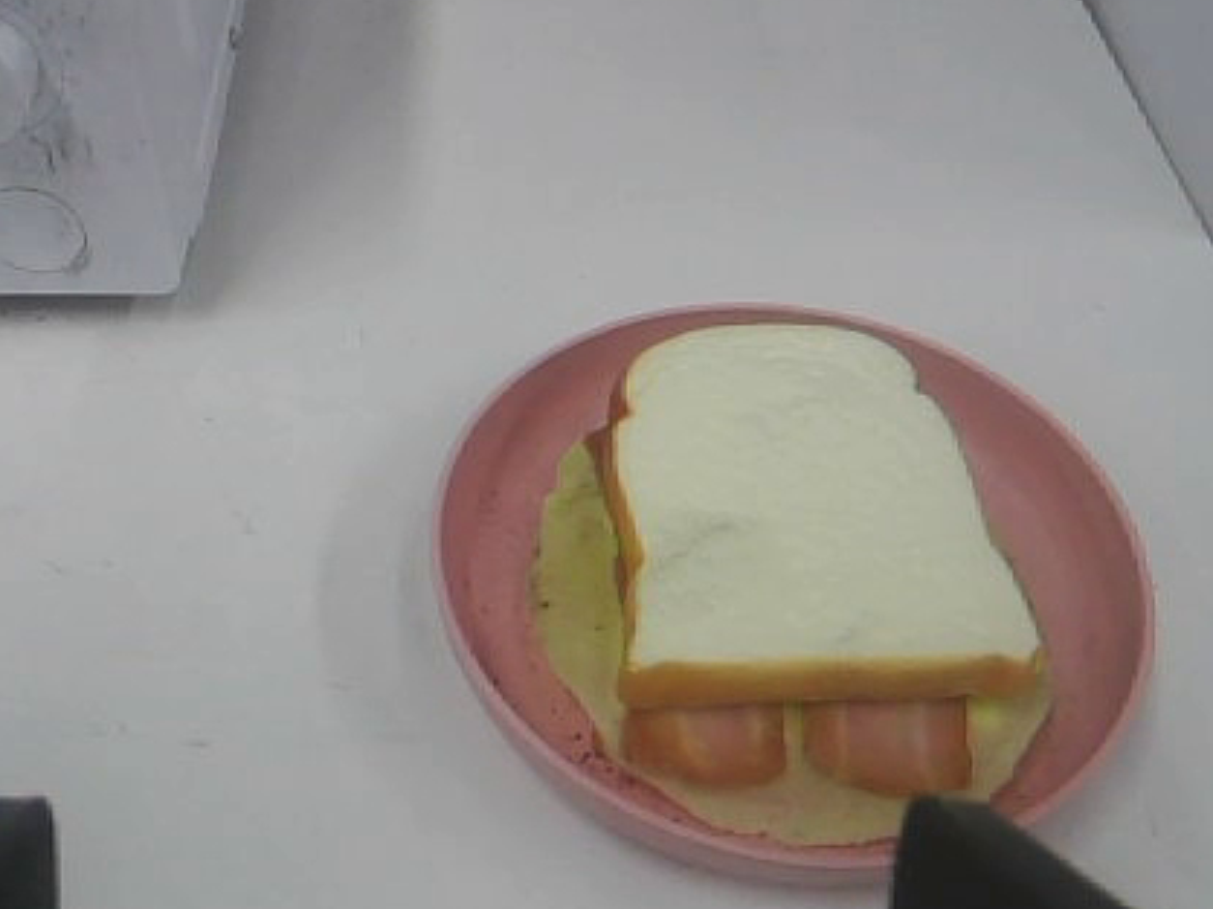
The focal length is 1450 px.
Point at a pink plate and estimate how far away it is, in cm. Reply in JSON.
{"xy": [1054, 515], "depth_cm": 45.4}
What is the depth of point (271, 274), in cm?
55.5
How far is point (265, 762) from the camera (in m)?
0.42
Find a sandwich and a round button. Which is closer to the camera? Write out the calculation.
Sandwich: at (784, 617), depth: about 38.6 cm
Round button: at (30, 230), depth: about 49.9 cm
Comparison: 38.6 < 49.9
Closer: sandwich
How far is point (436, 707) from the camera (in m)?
0.43
